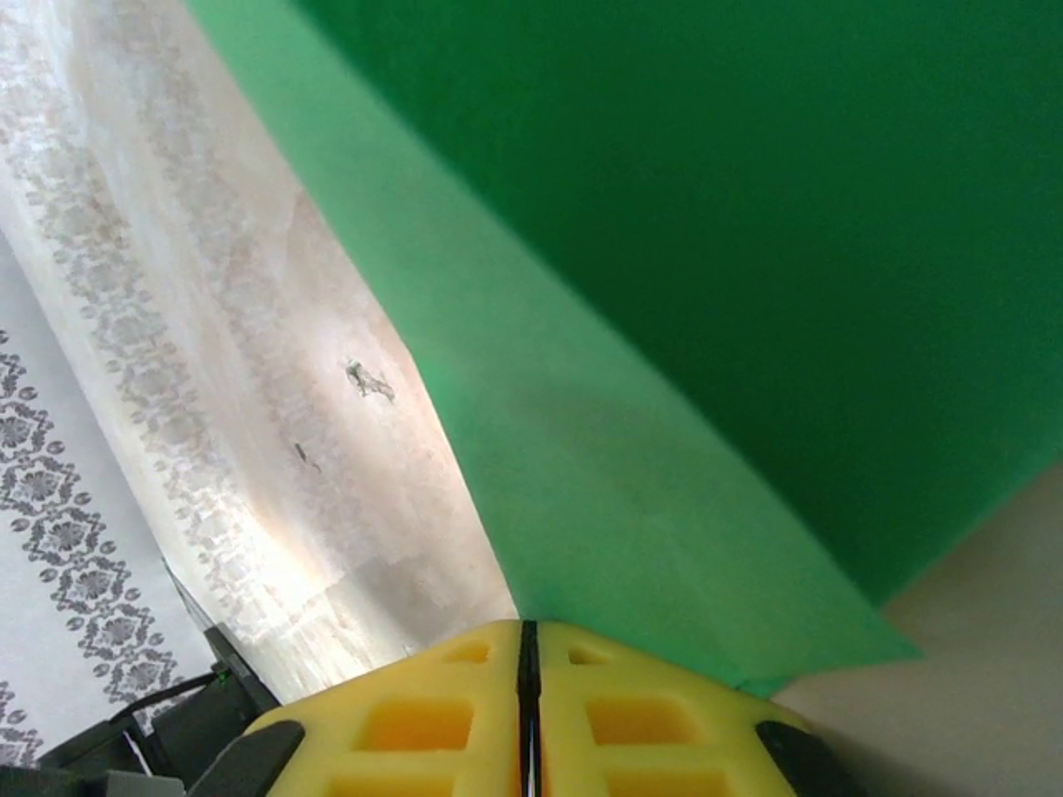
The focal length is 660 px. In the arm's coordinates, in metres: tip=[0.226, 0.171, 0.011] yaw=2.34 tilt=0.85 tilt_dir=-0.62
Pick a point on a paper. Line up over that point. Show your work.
Paper: at (696, 283)
Going straight down, the gripper lands at: (556, 636)
Offset right in the image ~ 0.015 m
Offset up in the image ~ 0.060 m
Image right, in the arm's axes = (cos(yaw), sin(yaw)) = (cos(2.34), sin(2.34)) = (-0.696, 0.718)
Image up, in the arm's axes = (-sin(yaw), cos(yaw)) = (-0.718, -0.696)
Move = offset right * image right + offset up * image up = 0.015 * (-0.696, 0.718) + 0.060 * (-0.718, -0.696) = (-0.054, -0.031) m
New position = tip + move = (0.226, 0.171) + (-0.054, -0.031) = (0.172, 0.140) m
Length of the move = sqrt((-0.054)**2 + (-0.031)**2) = 0.062 m
Lined up already (within 0.02 m)? 0.062 >= 0.02, so no
